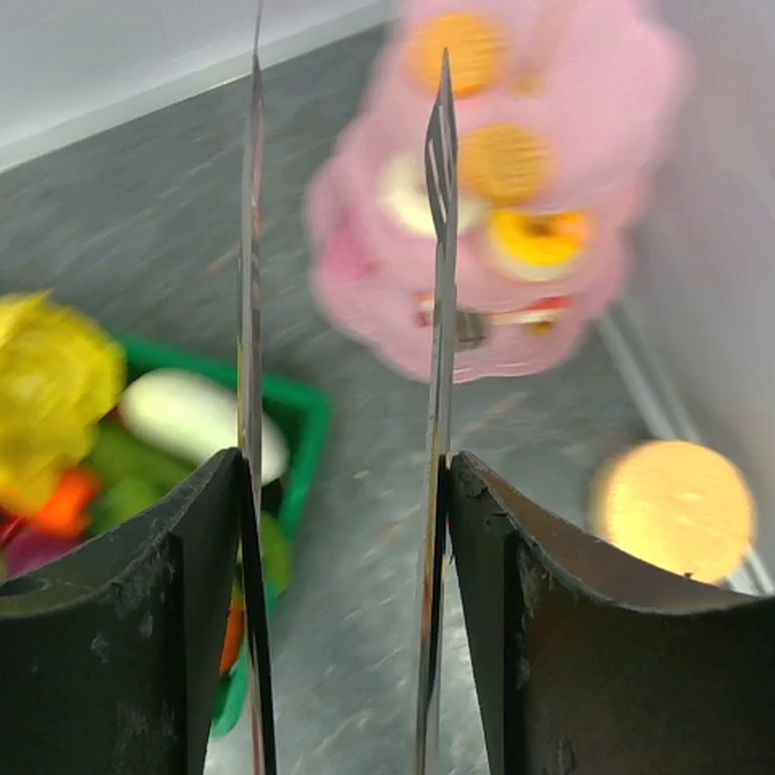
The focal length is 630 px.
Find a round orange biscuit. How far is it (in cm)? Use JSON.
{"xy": [475, 41], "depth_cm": 33.6}
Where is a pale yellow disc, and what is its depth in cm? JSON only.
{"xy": [672, 507], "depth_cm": 46.0}
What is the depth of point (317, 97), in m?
0.577
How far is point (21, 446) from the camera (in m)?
0.403
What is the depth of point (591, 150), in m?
0.333
